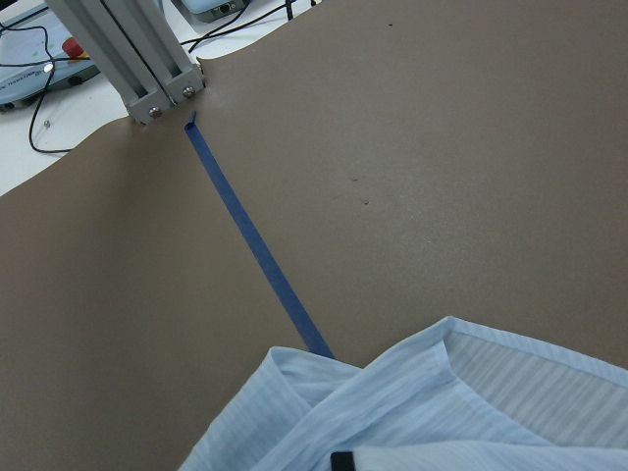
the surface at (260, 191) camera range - 32 cm
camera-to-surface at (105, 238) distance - 34 cm
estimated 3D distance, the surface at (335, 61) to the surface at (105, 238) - 23 cm
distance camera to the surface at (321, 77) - 37 cm
